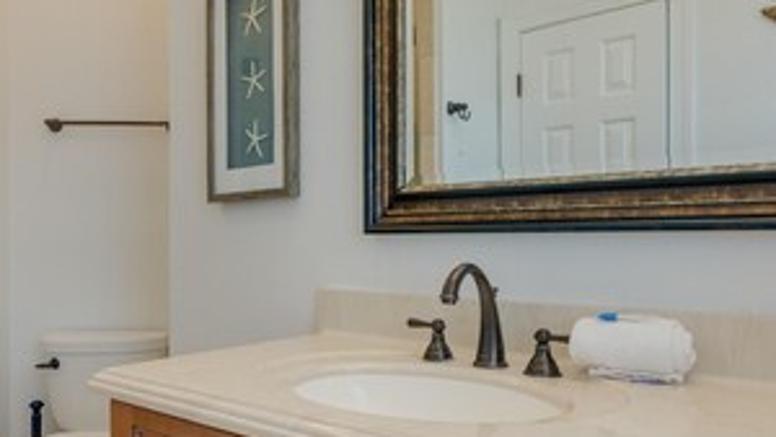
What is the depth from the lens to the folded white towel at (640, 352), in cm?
91.7
